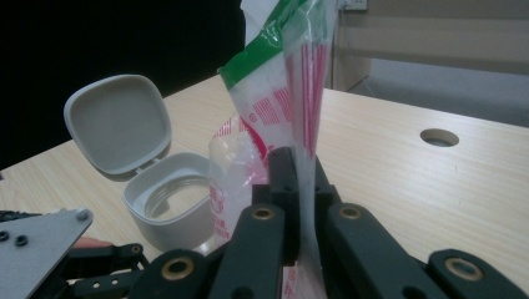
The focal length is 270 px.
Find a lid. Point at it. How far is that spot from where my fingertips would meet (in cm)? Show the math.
Where the fingertips would meet: pixel (285, 165), depth ≈ 11.2 cm
Lid: pixel (116, 117), depth ≈ 21.3 cm
Forward = object depth − fingertip depth = 21.3 − 11.2 = 10.1 cm
Right of the fingertips ≈ -12.5 cm
Down from the fingertips ≈ -3.2 cm
Distance = √(forward² + right² + down²) = √(10.1² + (-12.5)² + (-3.2)²) = 16.4 cm
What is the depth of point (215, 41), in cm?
118.0
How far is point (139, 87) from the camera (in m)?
0.221
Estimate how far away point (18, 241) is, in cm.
11.8
